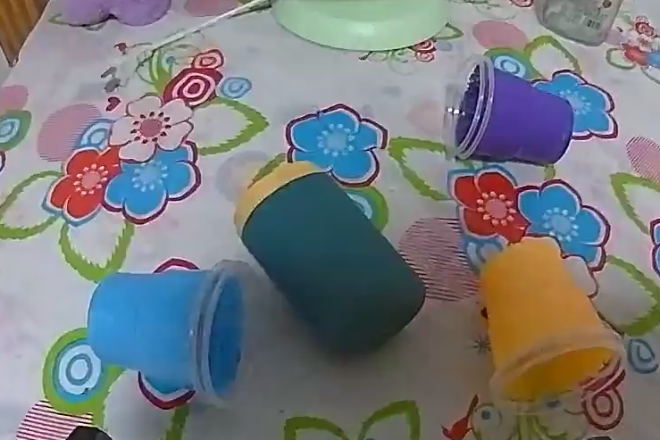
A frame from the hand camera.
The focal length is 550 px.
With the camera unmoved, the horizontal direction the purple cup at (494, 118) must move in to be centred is left.
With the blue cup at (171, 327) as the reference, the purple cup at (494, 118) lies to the right in the picture.
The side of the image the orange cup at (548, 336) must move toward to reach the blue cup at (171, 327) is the left.
